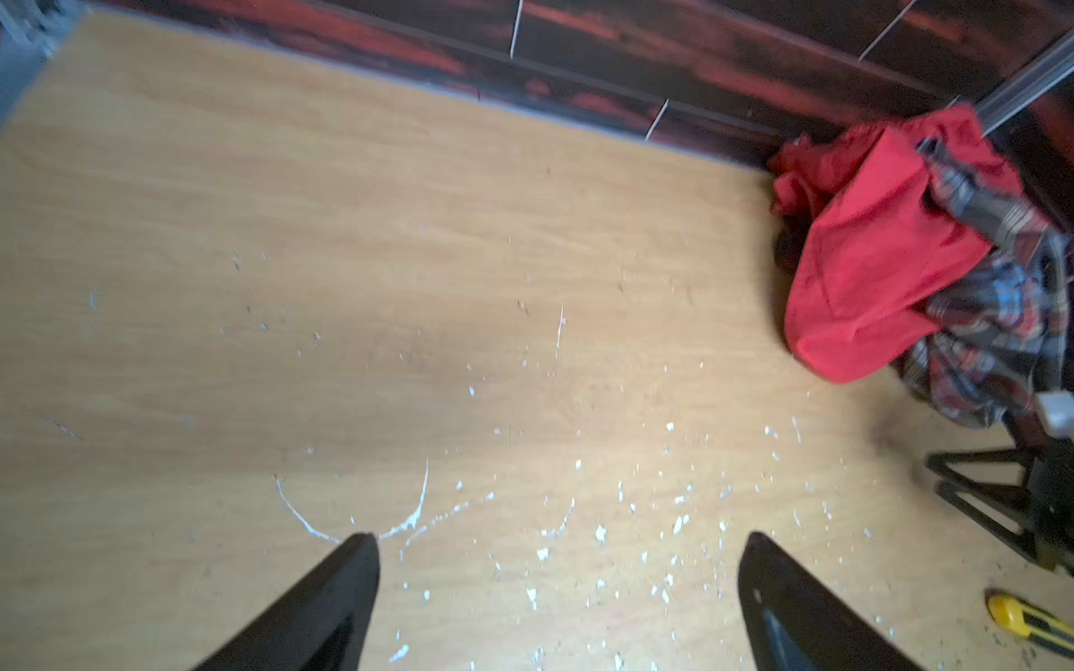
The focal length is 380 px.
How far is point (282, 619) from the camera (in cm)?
6.6
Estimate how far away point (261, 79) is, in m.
0.383
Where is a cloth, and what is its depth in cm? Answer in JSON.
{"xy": [885, 250], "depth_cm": 45.1}
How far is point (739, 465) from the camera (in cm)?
36.9
